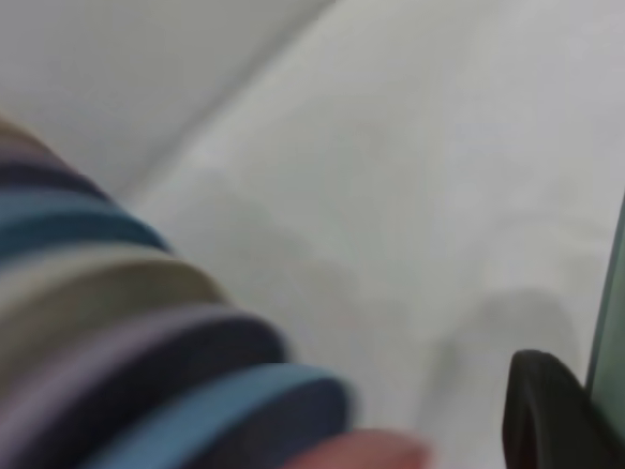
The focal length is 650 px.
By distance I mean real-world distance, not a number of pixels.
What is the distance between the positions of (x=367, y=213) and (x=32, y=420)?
0.914 ft

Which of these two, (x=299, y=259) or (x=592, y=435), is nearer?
(x=592, y=435)

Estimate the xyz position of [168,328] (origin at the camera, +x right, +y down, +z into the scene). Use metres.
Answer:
(-0.048, 0.031, 0.220)

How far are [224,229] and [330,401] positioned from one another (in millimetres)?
213

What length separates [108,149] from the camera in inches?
17.04

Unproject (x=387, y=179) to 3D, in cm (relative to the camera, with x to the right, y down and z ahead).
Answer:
(5.1, -3.8, 44.6)

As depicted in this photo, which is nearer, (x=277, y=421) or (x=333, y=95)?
(x=277, y=421)

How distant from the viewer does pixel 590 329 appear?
0.390 m

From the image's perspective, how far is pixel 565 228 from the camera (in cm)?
42.1

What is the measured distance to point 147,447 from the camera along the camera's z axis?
0.186m

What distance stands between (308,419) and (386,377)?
0.167 m

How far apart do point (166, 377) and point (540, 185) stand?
310 millimetres

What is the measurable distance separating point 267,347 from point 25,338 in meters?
0.090

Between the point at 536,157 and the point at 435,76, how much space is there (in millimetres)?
96

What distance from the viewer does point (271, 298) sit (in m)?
0.411

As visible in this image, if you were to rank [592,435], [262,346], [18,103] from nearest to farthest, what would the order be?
1. [592,435]
2. [262,346]
3. [18,103]

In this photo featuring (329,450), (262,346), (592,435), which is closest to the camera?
(592,435)

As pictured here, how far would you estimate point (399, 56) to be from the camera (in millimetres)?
494

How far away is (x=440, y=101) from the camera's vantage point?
474 millimetres

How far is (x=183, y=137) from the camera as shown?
1.540ft

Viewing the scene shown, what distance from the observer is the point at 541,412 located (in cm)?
10.2

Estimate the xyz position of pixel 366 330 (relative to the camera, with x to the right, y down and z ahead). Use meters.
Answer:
(0.033, 0.059, 0.398)

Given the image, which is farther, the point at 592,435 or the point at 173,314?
the point at 173,314
